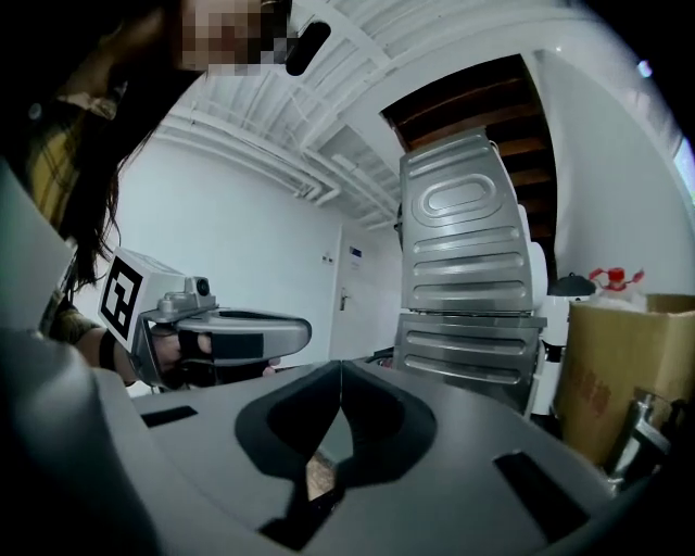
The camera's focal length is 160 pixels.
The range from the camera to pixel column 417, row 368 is 0.54 m.
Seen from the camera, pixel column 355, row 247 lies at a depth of 2.58 m.
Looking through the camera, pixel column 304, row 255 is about 1.96 m away.
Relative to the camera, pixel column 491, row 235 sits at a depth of 0.43 m.
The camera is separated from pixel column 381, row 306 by 2.98 m.
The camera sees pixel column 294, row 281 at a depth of 1.86 m.
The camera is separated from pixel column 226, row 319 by 0.11 m.
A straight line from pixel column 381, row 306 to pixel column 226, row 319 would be 3.00 m long.
